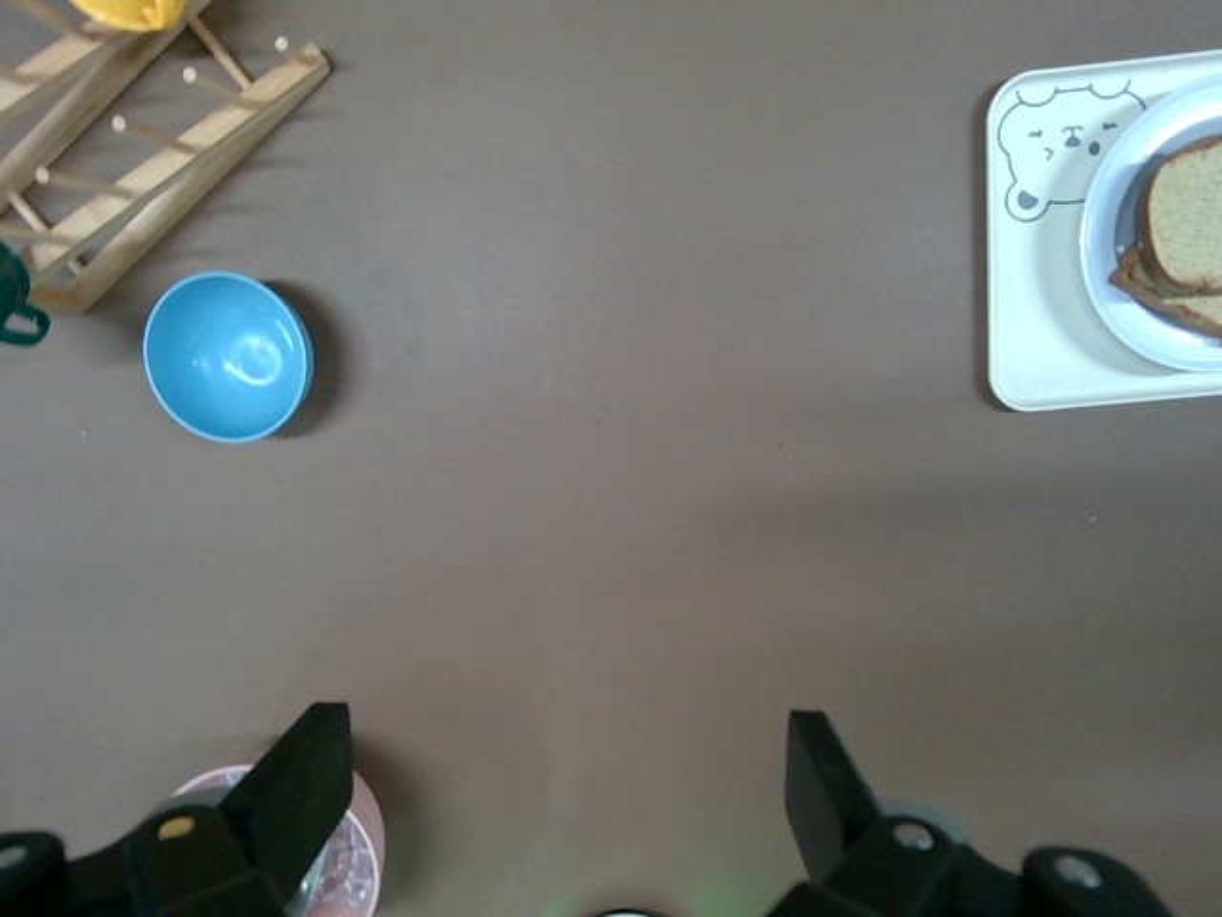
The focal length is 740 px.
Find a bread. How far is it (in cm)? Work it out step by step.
Location: (1180, 199)
Opposite edges: (1179, 151), (1179, 293)
Apparent span = 293 - 151 = 142 px
True span ≈ 10.1 cm
Distance = focal length * true span / apparent span = 740 * 10.1 / 142 = 52.6 cm
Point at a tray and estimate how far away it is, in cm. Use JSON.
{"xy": [1054, 354], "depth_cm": 61.5}
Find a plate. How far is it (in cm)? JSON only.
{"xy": [1186, 115], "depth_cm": 58.1}
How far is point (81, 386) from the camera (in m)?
0.649
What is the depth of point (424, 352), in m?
0.634
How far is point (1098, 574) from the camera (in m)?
0.646
